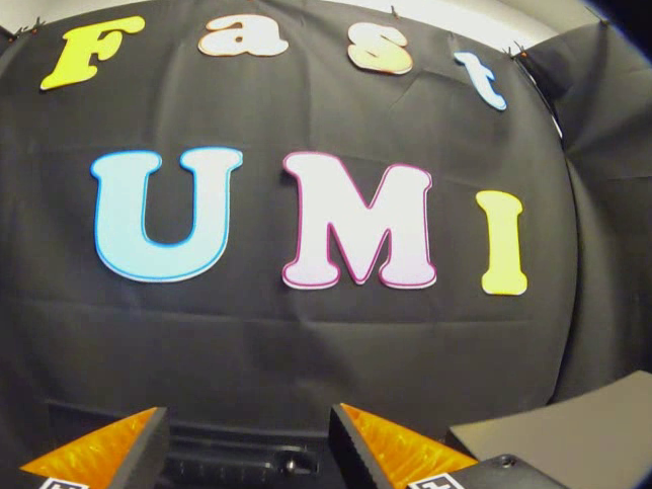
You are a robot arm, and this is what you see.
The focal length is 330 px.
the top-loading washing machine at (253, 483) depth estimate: 21.2 cm
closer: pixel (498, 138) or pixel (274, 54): pixel (274, 54)
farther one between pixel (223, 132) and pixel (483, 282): pixel (483, 282)
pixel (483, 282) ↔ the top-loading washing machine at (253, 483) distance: 71.9 cm
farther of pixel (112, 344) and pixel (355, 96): pixel (355, 96)
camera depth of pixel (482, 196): 79.1 cm
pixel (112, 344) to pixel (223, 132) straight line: 56.1 cm
